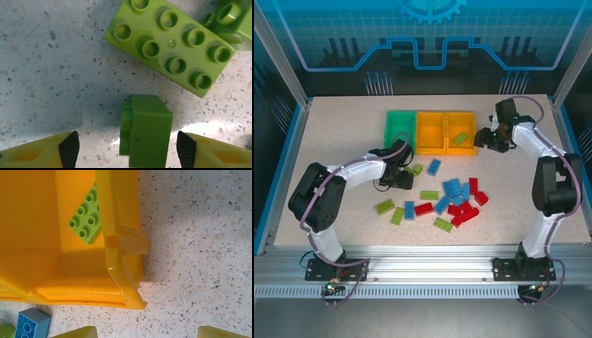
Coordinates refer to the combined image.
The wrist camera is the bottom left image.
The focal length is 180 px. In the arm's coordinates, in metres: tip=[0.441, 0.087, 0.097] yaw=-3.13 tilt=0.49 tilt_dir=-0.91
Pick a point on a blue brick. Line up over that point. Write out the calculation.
Blue brick: at (29, 326)
Where the gripper would land: (173, 298)
Gap right in the image ~ -0.181 m
Gap up in the image ~ -0.045 m
Image right, in the arm's axes = (cos(yaw), sin(yaw)) = (cos(-3.13), sin(-3.13)) = (-1.000, -0.012)
Image up, in the arm's axes = (-sin(yaw), cos(yaw)) = (0.012, -1.000)
Move = gap right * image right + gap up * image up = -0.181 * (-1.000, -0.012) + (-0.045) * (0.012, -1.000) = (0.180, 0.047) m
Goal = tip + move = (0.441, 0.087) + (0.180, 0.047) = (0.621, 0.134) m
Distance to move = sqrt(0.180**2 + 0.047**2) = 0.186 m
Lined up before the move (within 0.02 m)? 0.186 >= 0.02, so no
